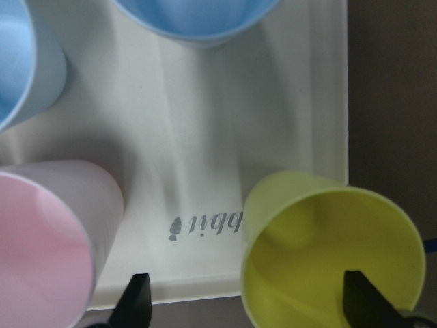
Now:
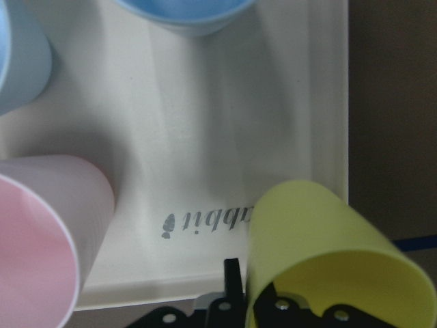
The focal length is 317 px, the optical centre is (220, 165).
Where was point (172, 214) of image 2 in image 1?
[178, 218]
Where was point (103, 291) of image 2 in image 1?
[112, 291]
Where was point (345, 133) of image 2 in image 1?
[345, 140]
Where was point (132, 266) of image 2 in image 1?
[140, 268]
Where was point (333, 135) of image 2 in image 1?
[334, 142]
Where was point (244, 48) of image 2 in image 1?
[248, 59]
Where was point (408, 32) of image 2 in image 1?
[406, 43]
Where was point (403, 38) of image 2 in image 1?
[401, 49]
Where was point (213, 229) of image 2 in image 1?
[218, 232]
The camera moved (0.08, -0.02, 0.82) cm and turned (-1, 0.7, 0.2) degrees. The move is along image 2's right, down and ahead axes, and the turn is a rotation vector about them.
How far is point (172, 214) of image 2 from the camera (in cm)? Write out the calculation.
Same point in image 1: (178, 218)
Lens distortion: small
Corrected for the turn = (178, 218) rotated by (1, -0.7, -0.2) degrees = (174, 213)
Shift in x = 174 - 172 = 2 px, too small to triangulate
Depth ≈ 20.1 cm
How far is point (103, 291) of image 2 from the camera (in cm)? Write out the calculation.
Same point in image 1: (112, 291)
Lens distortion: small
Corrected for the turn = (112, 291) rotated by (1, -0.7, -0.2) degrees = (109, 286)
Shift in x = 109 - 103 = 6 px, too small to triangulate
Depth ≈ 20.9 cm
